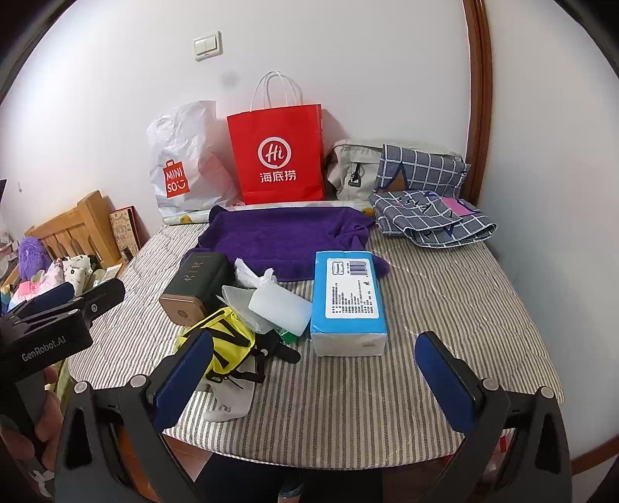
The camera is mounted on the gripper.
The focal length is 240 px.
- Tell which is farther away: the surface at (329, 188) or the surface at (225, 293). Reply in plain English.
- Of the two, the surface at (329, 188) and the surface at (225, 293), the farther is the surface at (329, 188).
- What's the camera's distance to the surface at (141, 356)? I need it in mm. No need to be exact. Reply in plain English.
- From the lens, the surface at (141, 356) is about 292 millimetres away.
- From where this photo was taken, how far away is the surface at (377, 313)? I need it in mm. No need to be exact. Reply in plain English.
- Looking through the camera, the surface at (377, 313) is about 278 millimetres away.
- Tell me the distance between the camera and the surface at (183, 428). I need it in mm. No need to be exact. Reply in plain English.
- The estimated depth of the surface at (183, 428) from the camera is 212 millimetres.
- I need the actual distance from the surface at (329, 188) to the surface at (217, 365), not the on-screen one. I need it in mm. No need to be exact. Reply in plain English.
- Taking depth into account, the surface at (329, 188) and the surface at (217, 365) are 561 millimetres apart.
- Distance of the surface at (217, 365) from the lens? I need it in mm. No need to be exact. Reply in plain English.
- From where the picture was taken, the surface at (217, 365) is about 231 millimetres away.
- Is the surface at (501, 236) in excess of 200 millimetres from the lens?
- Yep
